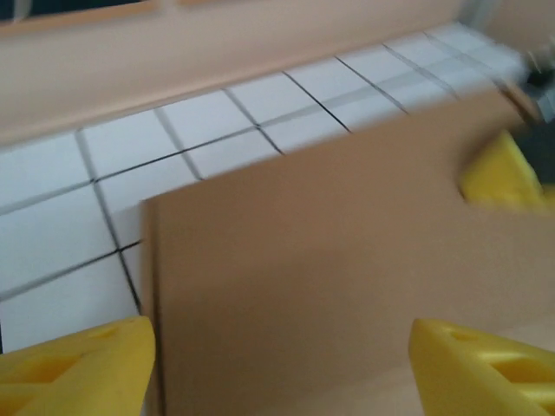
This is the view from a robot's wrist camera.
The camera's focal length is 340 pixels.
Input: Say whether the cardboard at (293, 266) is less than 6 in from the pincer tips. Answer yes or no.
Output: yes
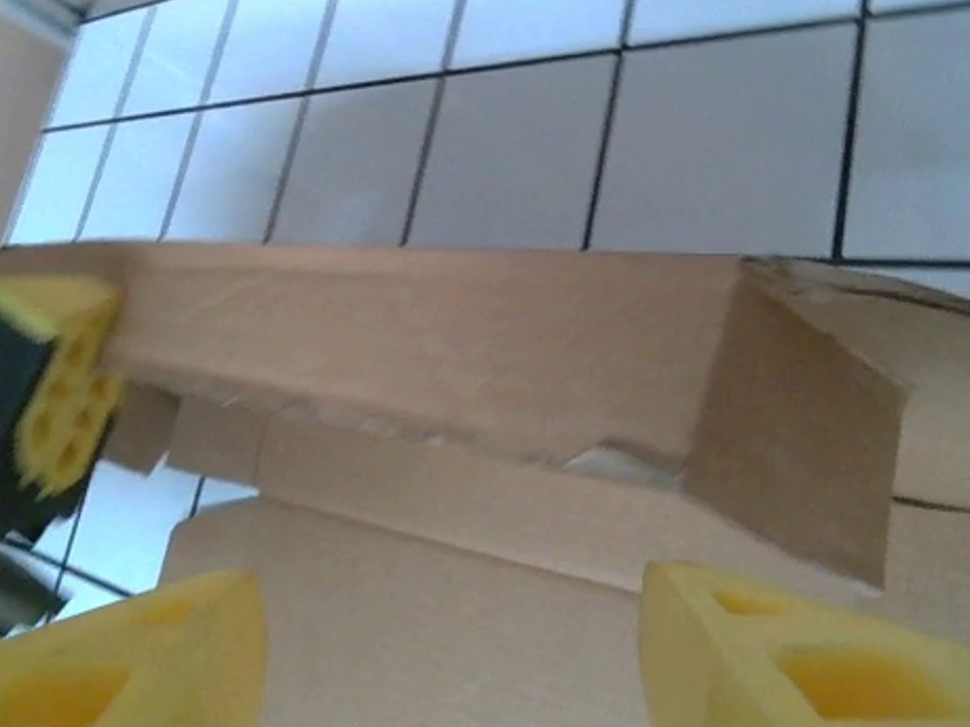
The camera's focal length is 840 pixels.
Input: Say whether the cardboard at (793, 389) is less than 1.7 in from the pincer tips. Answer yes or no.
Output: no
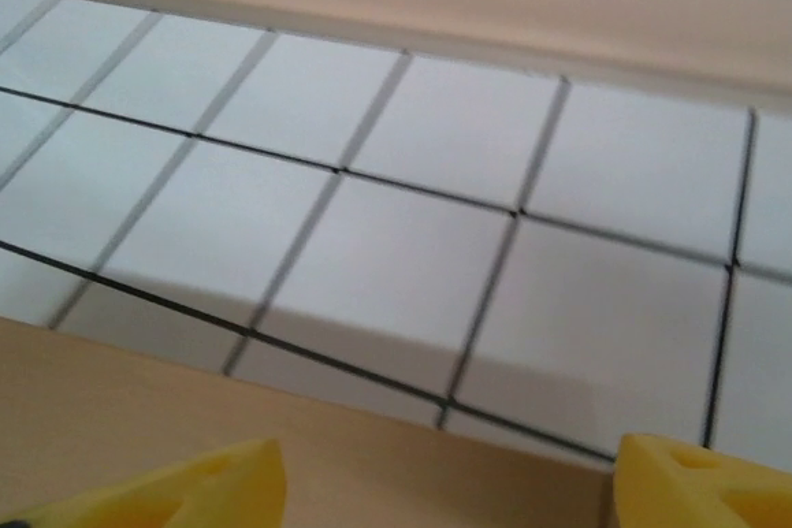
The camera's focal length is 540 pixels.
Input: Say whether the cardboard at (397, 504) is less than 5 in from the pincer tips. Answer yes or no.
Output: yes
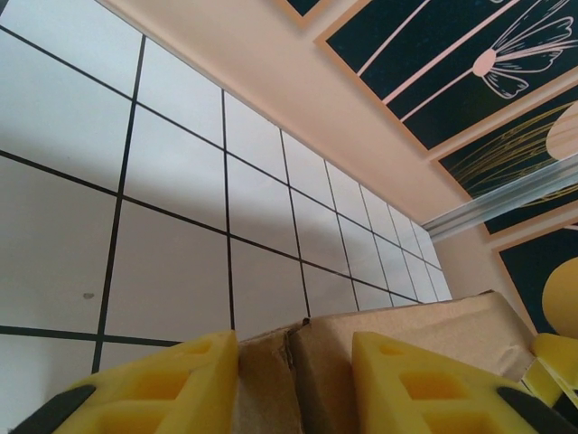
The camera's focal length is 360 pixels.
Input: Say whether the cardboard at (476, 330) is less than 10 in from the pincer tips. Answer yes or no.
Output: yes
